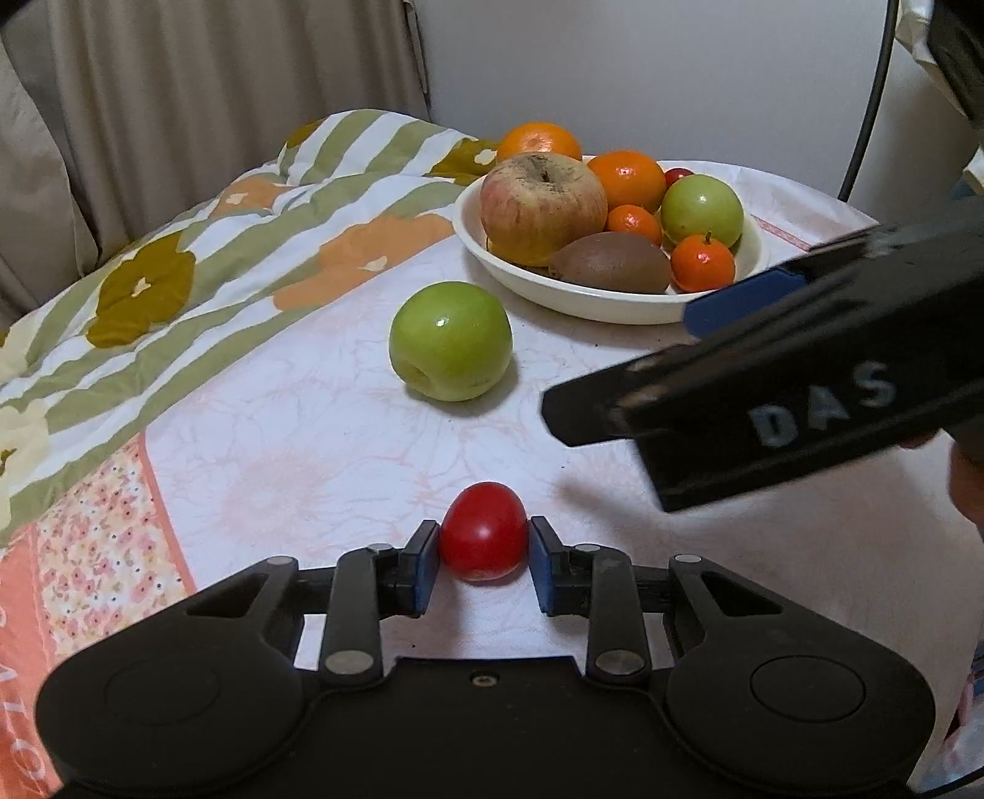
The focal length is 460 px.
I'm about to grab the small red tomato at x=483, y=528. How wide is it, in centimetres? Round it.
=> That'd be about 3 centimetres.
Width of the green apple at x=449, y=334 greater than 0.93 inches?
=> Yes
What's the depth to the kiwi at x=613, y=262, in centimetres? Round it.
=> I'd estimate 20 centimetres.
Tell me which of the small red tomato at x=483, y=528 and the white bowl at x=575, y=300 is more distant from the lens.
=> The white bowl lies farther out.
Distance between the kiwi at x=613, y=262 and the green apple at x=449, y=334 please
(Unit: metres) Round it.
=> Roughly 0.09 metres.
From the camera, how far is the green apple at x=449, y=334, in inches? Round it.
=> The depth is 7 inches.
